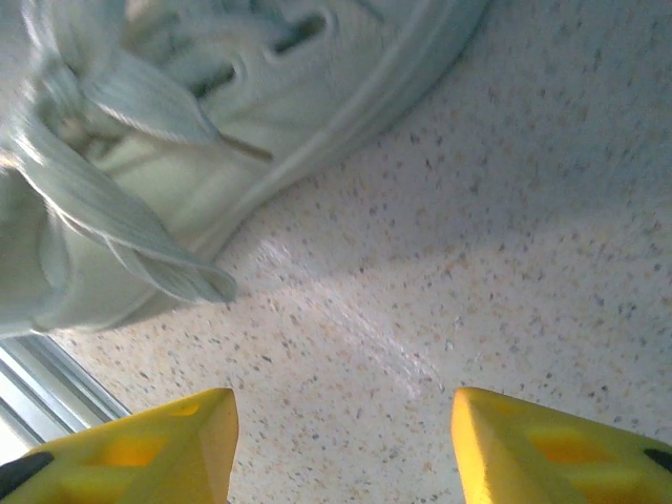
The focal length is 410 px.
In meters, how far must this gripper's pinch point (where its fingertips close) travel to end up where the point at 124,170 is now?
0.097

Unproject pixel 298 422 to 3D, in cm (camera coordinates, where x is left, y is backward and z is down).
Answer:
(2.1, -21.7, 8.8)

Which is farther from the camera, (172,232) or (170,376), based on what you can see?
(170,376)

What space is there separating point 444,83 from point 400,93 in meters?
0.032

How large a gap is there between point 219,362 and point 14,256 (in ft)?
0.349

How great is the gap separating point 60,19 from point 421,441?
209mm

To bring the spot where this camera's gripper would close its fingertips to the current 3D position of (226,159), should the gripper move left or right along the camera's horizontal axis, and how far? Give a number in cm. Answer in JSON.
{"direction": "left", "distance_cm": 3.8}

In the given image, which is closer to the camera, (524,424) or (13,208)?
(524,424)

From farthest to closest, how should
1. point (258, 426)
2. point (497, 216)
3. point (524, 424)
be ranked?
1. point (258, 426)
2. point (497, 216)
3. point (524, 424)

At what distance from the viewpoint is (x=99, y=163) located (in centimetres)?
12.4

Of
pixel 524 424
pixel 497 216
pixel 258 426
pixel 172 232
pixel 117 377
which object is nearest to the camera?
pixel 524 424

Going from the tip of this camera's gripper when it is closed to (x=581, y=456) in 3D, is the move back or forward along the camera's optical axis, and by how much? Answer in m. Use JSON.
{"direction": "back", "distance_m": 0.024}

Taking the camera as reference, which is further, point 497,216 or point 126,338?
point 126,338

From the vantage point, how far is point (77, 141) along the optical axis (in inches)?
4.71

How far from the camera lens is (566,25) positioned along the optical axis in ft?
0.477

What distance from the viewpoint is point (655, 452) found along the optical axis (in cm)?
6.2

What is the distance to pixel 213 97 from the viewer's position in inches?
4.93

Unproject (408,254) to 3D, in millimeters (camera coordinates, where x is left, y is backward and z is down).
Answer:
(-31, -180, -1)

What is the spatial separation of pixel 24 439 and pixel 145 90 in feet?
0.996

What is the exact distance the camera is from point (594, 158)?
151mm

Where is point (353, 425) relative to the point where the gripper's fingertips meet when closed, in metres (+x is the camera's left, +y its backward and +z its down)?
(-0.007, -0.115, 0.051)

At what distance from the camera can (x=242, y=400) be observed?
225 mm

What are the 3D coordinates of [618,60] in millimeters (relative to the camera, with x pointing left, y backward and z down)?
(-99, -143, -69)

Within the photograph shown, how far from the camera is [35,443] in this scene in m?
0.291

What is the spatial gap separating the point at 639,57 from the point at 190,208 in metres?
0.164

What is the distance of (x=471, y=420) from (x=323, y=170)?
0.426 ft

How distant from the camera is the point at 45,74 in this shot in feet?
0.346
